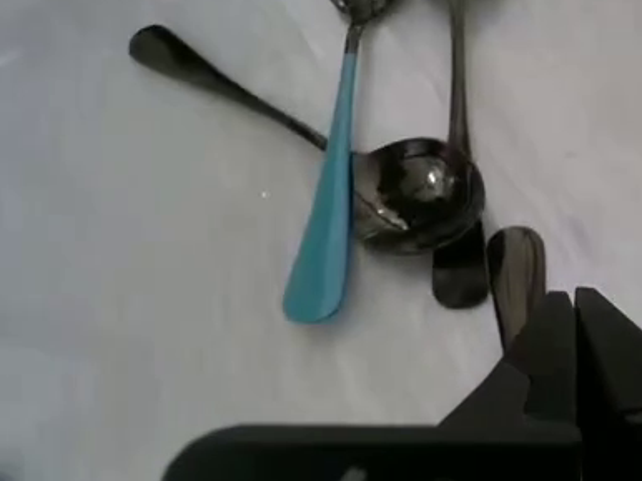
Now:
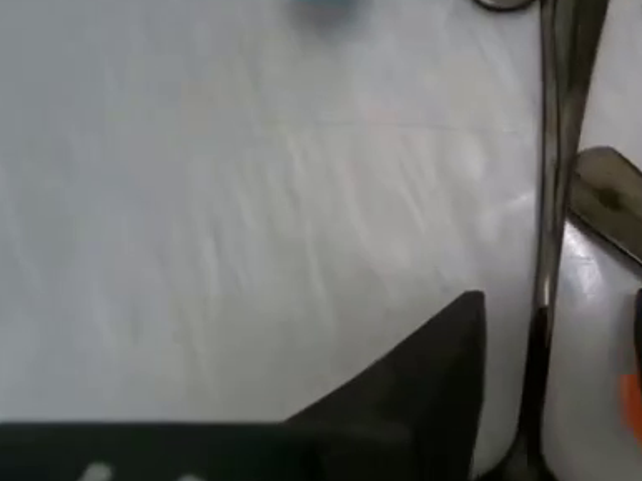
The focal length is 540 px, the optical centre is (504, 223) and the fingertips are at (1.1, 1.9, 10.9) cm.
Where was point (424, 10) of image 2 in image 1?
[403, 307]
